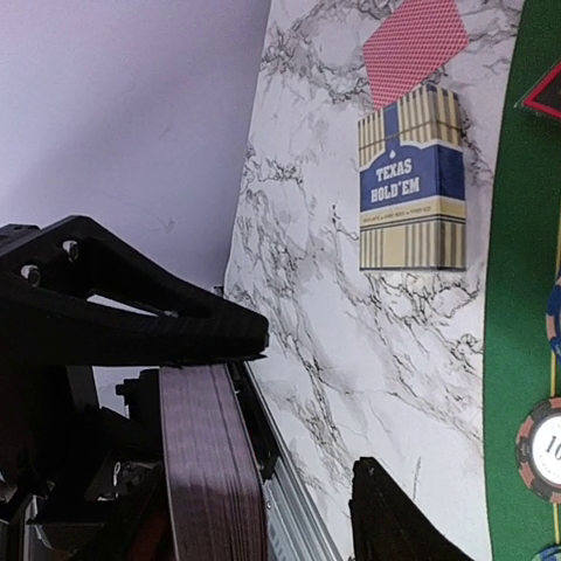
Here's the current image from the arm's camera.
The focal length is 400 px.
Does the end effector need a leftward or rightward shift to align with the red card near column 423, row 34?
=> right
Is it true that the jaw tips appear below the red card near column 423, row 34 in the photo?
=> yes
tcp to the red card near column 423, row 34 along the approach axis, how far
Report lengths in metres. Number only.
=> 0.168
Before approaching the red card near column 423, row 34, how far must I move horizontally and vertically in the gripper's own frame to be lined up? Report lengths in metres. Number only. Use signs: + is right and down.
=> 0.092, -0.130
